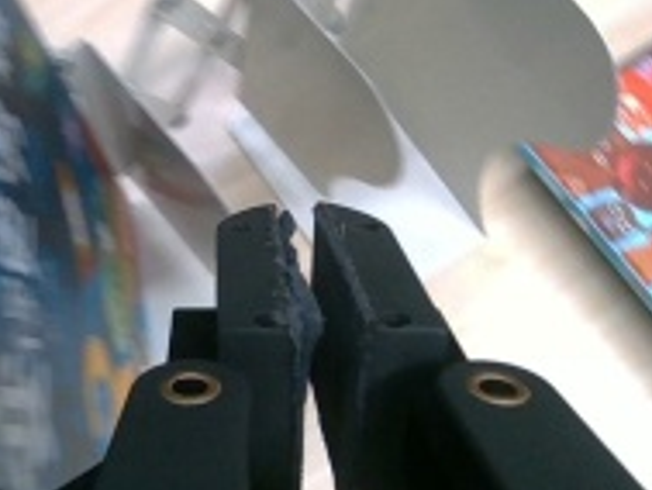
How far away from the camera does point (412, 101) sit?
0.413 meters

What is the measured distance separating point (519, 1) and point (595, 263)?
0.630 feet

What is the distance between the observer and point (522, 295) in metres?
0.428

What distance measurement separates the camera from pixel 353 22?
0.412m

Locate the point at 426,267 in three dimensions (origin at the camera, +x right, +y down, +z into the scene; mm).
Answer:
(53, 12, 422)

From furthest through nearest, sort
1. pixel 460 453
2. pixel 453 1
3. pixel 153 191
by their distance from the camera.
pixel 153 191, pixel 453 1, pixel 460 453

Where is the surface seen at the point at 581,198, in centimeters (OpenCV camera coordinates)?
(13.2, -2.5, 41.0)

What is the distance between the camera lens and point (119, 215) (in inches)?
13.73

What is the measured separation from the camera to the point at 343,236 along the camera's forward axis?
10.4cm

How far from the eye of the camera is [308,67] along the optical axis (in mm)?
307

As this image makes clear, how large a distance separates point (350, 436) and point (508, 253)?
0.362m

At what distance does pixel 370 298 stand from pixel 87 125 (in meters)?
0.250

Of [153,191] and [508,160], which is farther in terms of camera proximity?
[508,160]

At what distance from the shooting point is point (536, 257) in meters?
0.435

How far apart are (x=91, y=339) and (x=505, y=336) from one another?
255 millimetres

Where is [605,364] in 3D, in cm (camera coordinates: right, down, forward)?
(14.8, 6.3, 42.5)

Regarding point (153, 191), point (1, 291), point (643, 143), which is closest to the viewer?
point (1, 291)

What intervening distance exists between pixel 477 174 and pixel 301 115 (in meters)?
0.106

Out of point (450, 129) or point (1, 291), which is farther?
point (450, 129)

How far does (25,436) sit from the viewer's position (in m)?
0.149

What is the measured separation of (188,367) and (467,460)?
0.093ft

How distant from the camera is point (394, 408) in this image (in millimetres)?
83

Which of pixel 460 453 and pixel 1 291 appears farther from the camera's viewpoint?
pixel 1 291
